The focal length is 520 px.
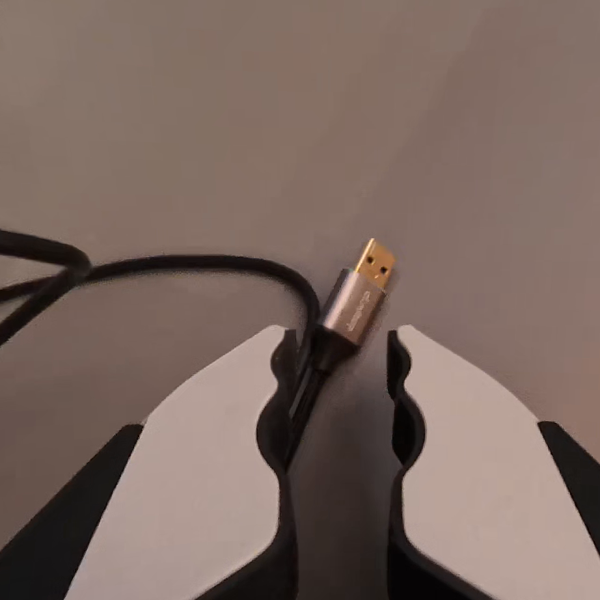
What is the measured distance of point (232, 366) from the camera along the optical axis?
11.2 centimetres

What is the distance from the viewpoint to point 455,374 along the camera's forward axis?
0.104m

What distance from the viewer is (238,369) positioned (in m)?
0.110

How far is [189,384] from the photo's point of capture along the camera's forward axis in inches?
4.17

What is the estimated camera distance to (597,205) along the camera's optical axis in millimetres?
161

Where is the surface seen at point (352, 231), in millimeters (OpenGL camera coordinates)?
(19, 22, -187)

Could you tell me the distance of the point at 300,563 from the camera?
145 mm

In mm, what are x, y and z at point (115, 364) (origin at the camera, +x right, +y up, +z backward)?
(-66, -25, -196)

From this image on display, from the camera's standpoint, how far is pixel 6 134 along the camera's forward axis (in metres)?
0.272

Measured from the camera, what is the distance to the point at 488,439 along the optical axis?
0.086 metres

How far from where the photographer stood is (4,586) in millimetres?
67
